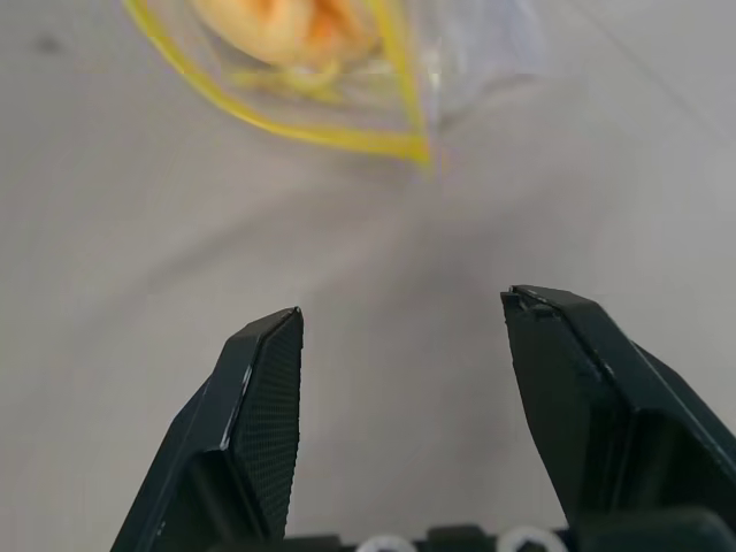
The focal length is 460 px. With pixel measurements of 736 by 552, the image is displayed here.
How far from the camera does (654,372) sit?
0.206ft

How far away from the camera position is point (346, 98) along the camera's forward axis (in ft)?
0.615

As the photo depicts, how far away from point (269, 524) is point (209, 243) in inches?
4.34

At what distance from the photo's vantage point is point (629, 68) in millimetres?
220

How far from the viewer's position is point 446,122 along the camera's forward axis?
0.629ft

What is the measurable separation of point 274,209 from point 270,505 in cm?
11.5

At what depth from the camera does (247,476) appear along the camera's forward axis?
2.46 inches

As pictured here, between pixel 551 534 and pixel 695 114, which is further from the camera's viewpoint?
pixel 695 114

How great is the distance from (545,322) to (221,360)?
0.178 feet

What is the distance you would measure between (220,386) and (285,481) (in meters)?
0.023

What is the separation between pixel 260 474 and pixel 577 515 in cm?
4.9

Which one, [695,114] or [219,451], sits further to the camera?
[695,114]

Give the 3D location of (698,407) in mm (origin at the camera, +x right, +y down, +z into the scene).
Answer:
(46, 18, 61)

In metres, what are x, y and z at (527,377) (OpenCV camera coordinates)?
(0.032, 0.020, 0.086)

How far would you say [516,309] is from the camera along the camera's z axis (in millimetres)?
93

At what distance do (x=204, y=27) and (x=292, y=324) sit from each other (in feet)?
0.499

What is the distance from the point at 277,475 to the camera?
0.241 feet

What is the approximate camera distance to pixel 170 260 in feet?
0.504

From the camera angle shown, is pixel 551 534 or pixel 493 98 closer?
pixel 551 534

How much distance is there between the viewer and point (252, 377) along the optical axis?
2.71 inches

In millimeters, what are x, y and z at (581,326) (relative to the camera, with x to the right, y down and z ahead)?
(34, 8, 70)
